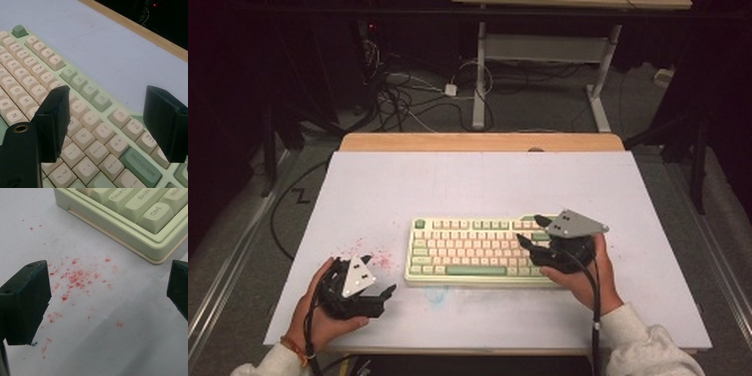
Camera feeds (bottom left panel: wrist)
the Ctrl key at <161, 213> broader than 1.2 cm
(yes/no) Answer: yes
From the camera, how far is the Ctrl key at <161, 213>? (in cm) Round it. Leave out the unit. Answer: 12
